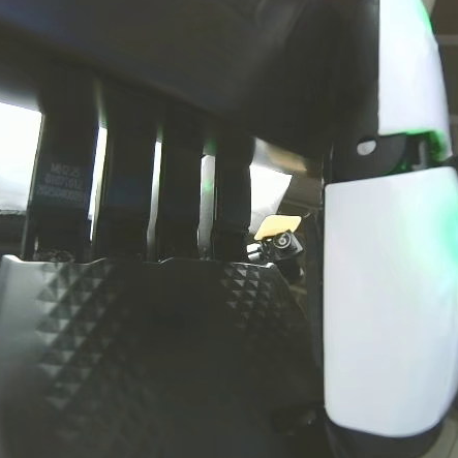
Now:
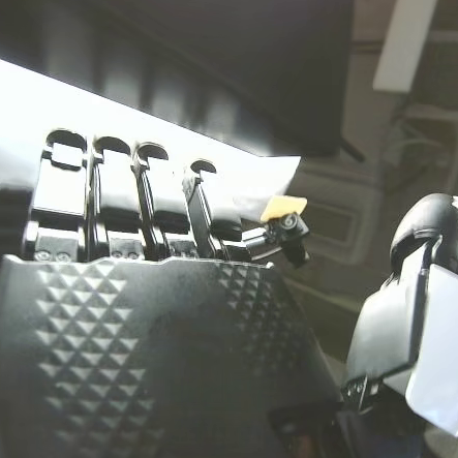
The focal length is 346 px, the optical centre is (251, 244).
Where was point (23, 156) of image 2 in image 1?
[15, 179]
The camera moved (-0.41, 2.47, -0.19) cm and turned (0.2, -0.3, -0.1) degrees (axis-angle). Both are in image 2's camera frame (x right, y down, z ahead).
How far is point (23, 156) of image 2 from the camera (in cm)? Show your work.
Same point in image 1: (15, 179)
Lens distortion: too large to triangulate
Depth ≈ 32.7 cm
